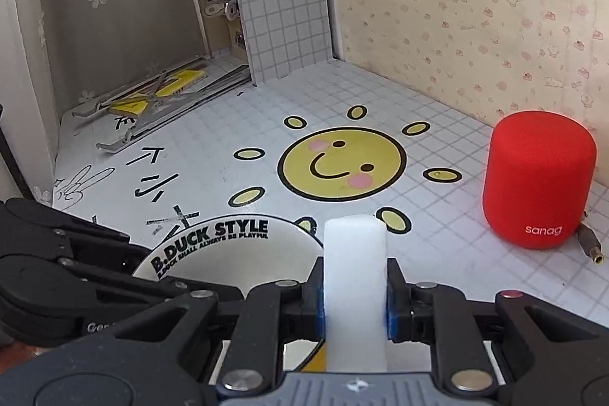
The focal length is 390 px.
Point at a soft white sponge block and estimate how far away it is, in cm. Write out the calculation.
Location: (353, 242)
Edge pixels: (323, 294), (386, 294)
Size in the image = 386 - 323 = 63 px
True size ≈ 1.7 cm
Depth = focal length · true size / size in the image = 390 · 1.7 / 63 = 10.5 cm
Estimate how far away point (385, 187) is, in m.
0.34
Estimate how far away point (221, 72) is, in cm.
58.7
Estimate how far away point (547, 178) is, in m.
0.22
